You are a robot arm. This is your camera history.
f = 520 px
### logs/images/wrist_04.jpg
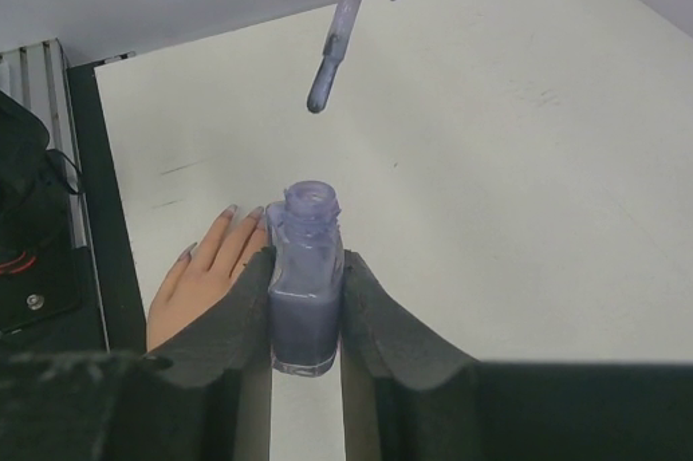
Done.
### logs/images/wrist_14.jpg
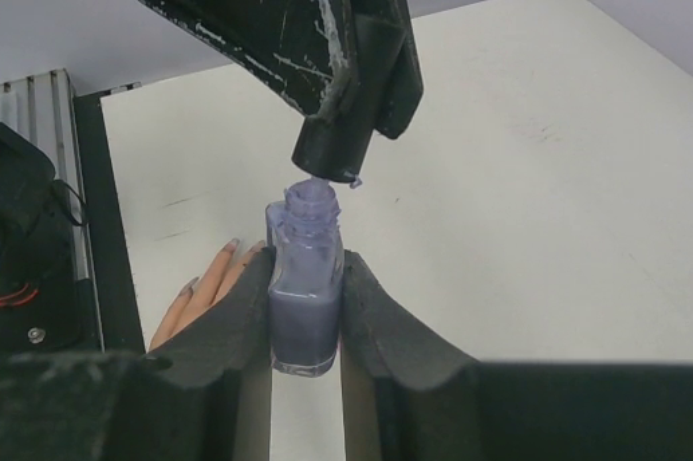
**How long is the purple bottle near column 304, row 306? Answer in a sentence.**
My estimate is 4.7 cm.

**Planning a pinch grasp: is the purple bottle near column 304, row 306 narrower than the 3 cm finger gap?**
yes

